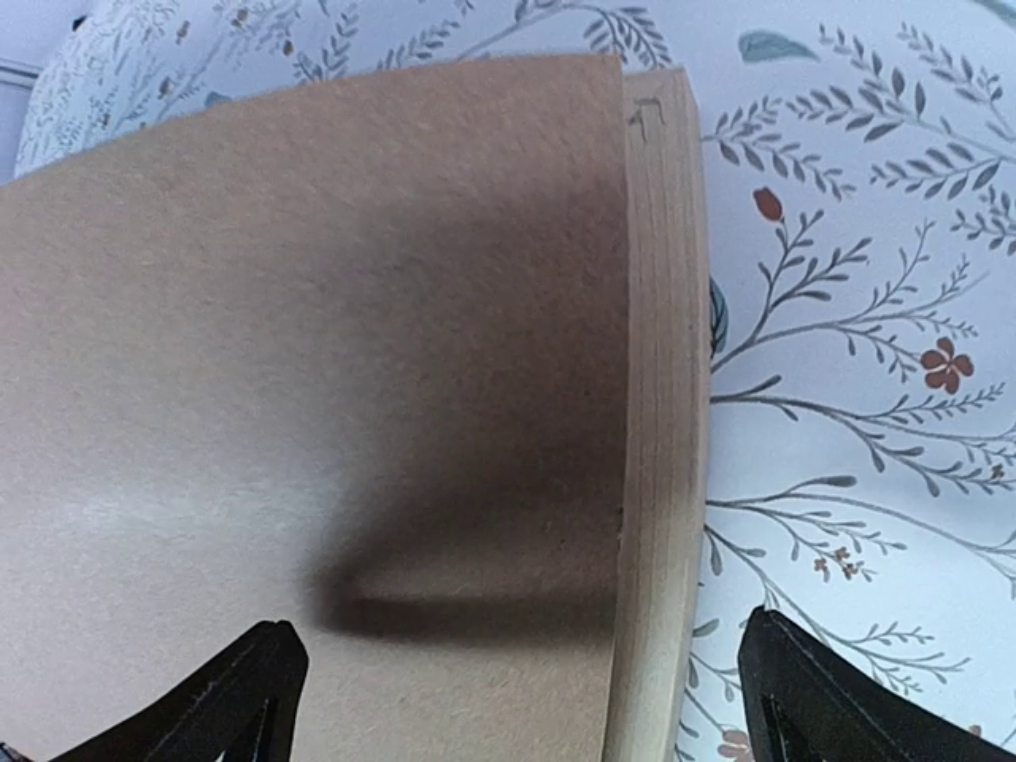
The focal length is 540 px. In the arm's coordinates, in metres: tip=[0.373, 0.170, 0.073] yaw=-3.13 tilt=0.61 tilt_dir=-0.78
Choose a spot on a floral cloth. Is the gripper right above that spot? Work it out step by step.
Floral cloth: pixel (859, 134)
Spot straight below the gripper: (523, 650)
Offset right in the picture ≈ 0.073 m
Offset up in the picture ≈ 0.115 m
Picture right, in the arm's axes = (cos(yaw), sin(yaw)) = (cos(-3.13), sin(-3.13)) = (-1.000, -0.012)
Picture up, in the arm's axes = (-sin(yaw), cos(yaw)) = (0.012, -1.000)
Move = offset right × picture right + offset up × picture up = 0.073 × (-1.000, -0.012) + 0.115 × (0.012, -1.000) = (-0.072, -0.116) m
Target = tip + move = (0.373, 0.170) + (-0.072, -0.116) = (0.301, 0.054) m
Length of the move = √((-0.072)² + (-0.116)²) = 0.137 m
Lined up (within 0.02 m)? 0.137 ≥ 0.02, so no
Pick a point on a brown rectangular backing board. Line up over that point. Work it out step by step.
Brown rectangular backing board: pixel (315, 321)
Spot straight below the gripper: (523, 650)
Offset right in the picture ≈ -0.036 m
Offset up in the picture ≈ 0.064 m
Picture right, in the arm's axes = (cos(yaw), sin(yaw)) = (cos(-3.13), sin(-3.13)) = (-1.000, -0.012)
Picture up, in the arm's axes = (-sin(yaw), cos(yaw)) = (0.012, -1.000)
Move = offset right × picture right + offset up × picture up = -0.036 × (-1.000, -0.012) + 0.064 × (0.012, -1.000) = (0.037, -0.064) m
Target = tip + move = (0.373, 0.170) + (0.037, -0.064) = (0.410, 0.106) m
Length of the move = √(0.037² + (-0.064)²) = 0.074 m
Already lined up (within 0.02 m)? 0.074 ≥ 0.02, so no
